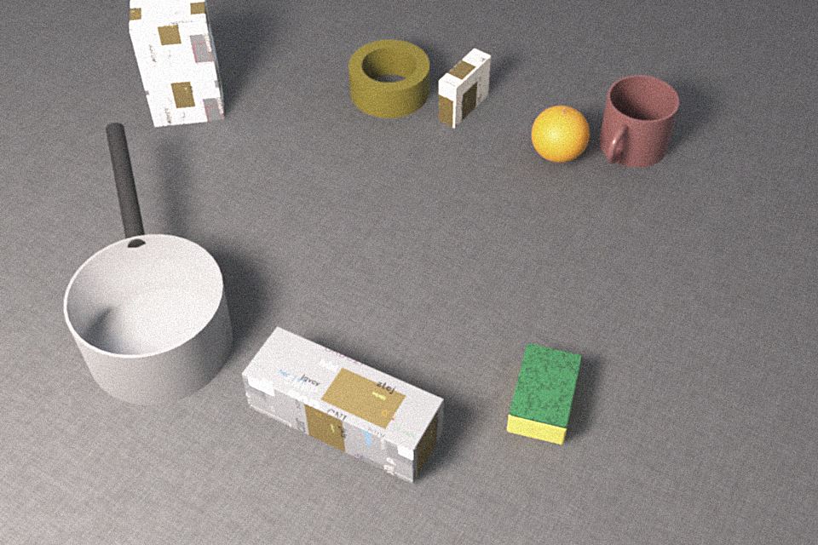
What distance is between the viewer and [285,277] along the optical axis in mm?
1253

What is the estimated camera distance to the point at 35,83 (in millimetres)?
1485

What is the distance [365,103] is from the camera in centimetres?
142.7

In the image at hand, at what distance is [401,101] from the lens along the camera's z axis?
55.68 inches

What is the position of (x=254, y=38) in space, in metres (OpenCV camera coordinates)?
(-0.232, -0.350, 1.548)

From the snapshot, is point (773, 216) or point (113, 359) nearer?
point (113, 359)

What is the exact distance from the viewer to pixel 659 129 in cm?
132.0

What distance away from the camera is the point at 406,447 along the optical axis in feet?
3.363

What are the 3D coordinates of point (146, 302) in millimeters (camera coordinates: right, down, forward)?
(-310, 36, 1224)

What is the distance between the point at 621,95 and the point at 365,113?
1.146ft

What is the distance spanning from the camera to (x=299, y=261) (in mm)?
1269

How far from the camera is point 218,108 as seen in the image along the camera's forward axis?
141.7 cm

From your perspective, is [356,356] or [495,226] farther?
[495,226]

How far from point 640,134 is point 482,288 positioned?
29.7 centimetres

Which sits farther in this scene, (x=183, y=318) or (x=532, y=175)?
(x=532, y=175)

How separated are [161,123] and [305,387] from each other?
1.746 ft

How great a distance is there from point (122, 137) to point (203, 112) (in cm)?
19.8

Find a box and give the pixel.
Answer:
(344, 404)
